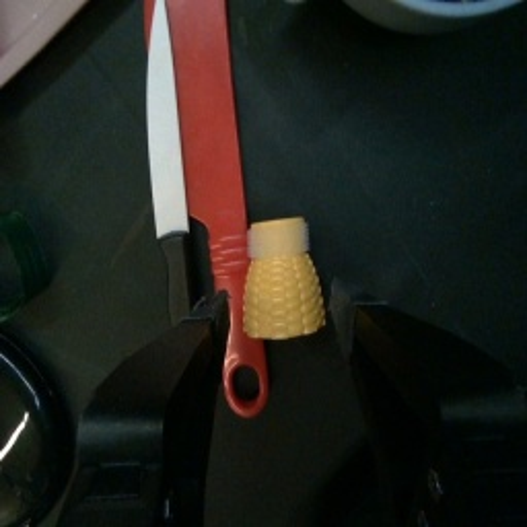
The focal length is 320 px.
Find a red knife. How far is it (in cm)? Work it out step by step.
Location: (198, 27)
Opposite edges: (190, 211), (243, 204)
Size in pixels = sqrt((243 - 190)^2 + (211 - 204)^2) = 53 px
Physical size: about 2.5 cm
Distance from the camera = focal length * physical size / size in pixels = 320 * 2.5 / 53 = 15.1 cm
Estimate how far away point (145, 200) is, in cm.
15.3
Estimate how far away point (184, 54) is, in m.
0.139
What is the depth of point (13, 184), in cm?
15.3
